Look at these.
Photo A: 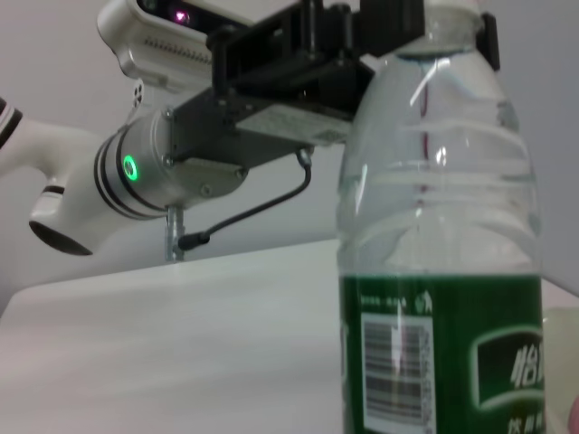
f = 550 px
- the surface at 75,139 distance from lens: 40.8 cm.
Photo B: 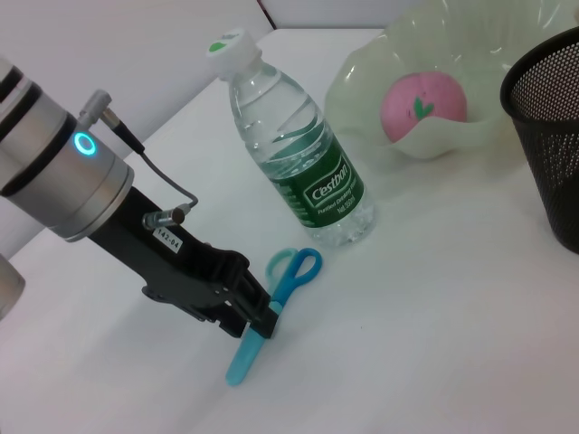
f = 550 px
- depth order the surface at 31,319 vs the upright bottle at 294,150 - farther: The surface at 31,319.
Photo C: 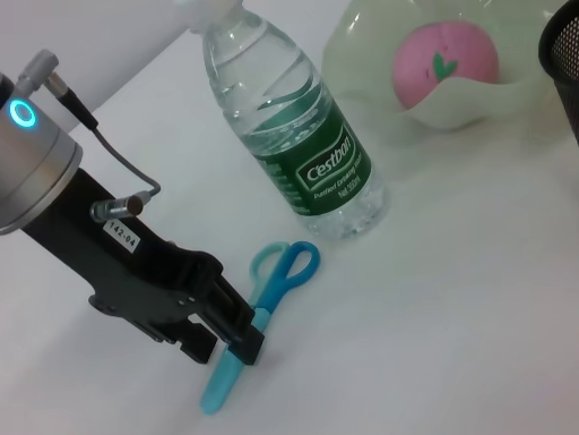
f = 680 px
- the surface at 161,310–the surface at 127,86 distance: 55.4 cm.
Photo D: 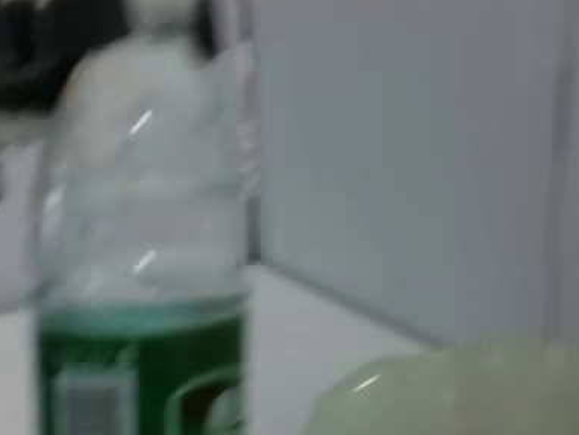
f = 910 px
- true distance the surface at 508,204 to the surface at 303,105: 26.3 cm.
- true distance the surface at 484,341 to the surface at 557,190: 10.4 cm.
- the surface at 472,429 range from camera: 51.3 cm.
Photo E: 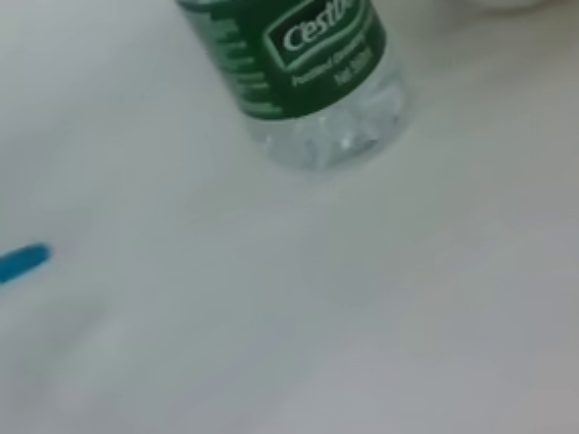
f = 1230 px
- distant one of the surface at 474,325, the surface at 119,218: The surface at 119,218.
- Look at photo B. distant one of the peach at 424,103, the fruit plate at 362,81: The fruit plate.
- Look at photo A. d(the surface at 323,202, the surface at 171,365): 38.0 cm.
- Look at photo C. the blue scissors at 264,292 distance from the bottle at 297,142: 10.5 cm.
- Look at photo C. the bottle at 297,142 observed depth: 37.0 cm.
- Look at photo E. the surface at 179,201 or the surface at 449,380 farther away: The surface at 179,201.
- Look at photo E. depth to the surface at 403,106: 42.7 cm.
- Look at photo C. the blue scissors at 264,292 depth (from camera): 42.5 cm.
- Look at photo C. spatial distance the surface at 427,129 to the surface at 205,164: 21.3 cm.
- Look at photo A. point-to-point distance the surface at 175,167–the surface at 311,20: 12.8 cm.
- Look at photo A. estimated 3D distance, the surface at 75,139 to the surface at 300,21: 29.7 cm.
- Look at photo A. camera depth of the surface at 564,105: 57.1 cm.
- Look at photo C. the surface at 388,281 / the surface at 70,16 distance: 58.8 cm.
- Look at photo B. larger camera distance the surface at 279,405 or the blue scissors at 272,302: The blue scissors at 272,302.
